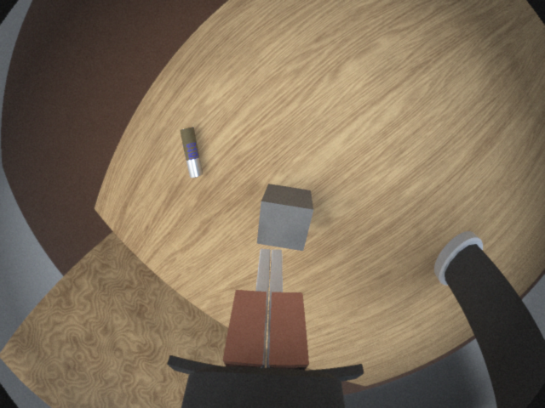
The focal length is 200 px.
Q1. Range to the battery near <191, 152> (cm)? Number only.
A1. 18.2

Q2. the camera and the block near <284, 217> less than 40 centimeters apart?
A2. yes

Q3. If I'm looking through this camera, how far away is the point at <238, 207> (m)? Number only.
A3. 0.217

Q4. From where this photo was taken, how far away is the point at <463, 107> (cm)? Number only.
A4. 13.3

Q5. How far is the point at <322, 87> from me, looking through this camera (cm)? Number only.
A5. 15.5

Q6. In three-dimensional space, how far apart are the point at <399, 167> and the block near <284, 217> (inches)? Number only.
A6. 5.1

